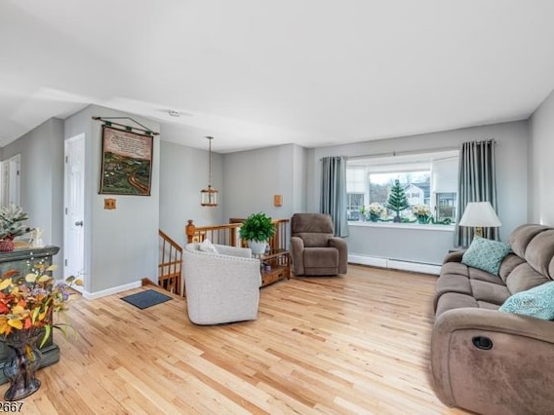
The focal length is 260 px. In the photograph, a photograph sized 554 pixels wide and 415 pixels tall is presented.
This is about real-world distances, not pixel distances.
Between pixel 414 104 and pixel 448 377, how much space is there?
2.83 m

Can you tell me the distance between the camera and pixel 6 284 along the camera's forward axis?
1585mm

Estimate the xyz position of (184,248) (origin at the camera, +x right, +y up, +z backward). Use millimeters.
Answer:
(-959, -433, -2766)

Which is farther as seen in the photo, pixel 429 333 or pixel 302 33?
pixel 429 333

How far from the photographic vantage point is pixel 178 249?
3698 mm

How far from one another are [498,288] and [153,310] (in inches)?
139

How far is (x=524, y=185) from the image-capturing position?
12.0 feet

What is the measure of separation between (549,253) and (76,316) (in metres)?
4.45

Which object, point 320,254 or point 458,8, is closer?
point 458,8

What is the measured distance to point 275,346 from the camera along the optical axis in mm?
2279

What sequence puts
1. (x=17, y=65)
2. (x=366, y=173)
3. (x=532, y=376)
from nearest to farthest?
(x=532, y=376)
(x=17, y=65)
(x=366, y=173)

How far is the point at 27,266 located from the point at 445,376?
294 centimetres

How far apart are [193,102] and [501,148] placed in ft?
14.5

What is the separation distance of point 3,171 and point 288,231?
20.2ft

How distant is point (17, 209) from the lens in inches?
81.2

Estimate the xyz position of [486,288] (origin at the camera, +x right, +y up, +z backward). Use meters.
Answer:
(1.91, -0.74, -2.33)

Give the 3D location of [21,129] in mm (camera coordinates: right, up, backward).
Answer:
(-4170, 1288, -4406)

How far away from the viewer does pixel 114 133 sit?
3.48 m

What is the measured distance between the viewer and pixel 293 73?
2.41 m

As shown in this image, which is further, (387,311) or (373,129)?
(373,129)

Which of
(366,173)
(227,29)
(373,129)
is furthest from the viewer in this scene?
(366,173)

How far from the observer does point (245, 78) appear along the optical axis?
252 centimetres

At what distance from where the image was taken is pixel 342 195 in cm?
515
